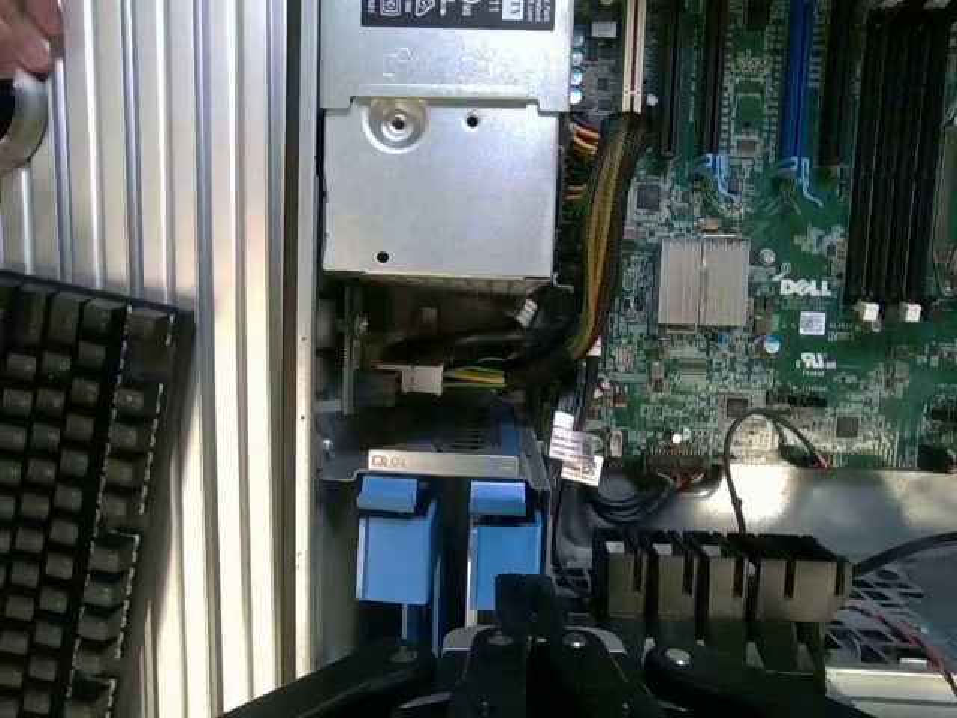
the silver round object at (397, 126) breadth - 0.016 m
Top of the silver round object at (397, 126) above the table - 0.165 m
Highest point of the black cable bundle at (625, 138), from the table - 0.101 m
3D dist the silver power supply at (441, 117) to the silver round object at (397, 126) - 0.012 m
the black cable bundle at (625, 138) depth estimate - 0.215 m
